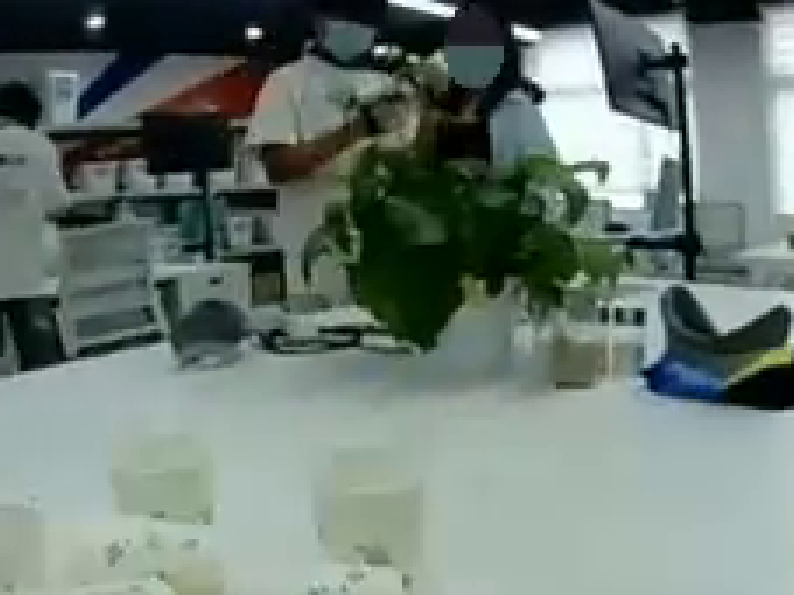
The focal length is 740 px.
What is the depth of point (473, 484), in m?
0.596
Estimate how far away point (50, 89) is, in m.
5.221
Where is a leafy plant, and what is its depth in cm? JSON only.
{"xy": [431, 229], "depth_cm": 82.9}
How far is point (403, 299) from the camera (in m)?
0.903
